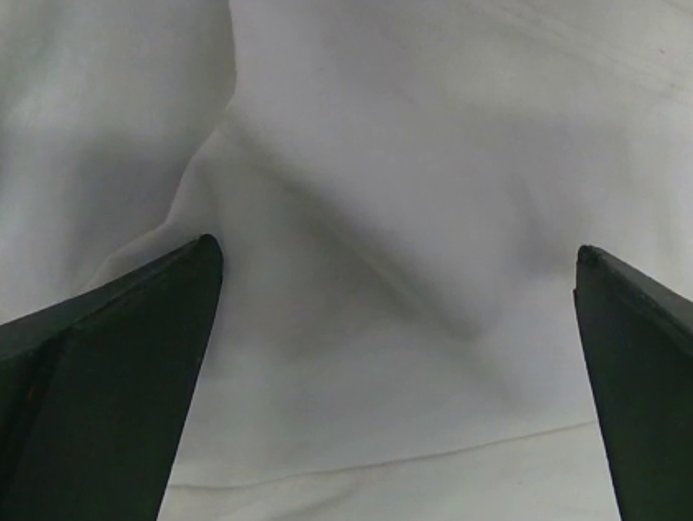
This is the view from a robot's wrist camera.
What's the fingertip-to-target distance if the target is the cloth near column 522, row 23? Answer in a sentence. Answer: The distance from the fingertips to the cloth near column 522, row 23 is 2.6 inches.
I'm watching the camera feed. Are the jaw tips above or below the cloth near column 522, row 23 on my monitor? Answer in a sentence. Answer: The jaw tips appear below the cloth near column 522, row 23 in the image.
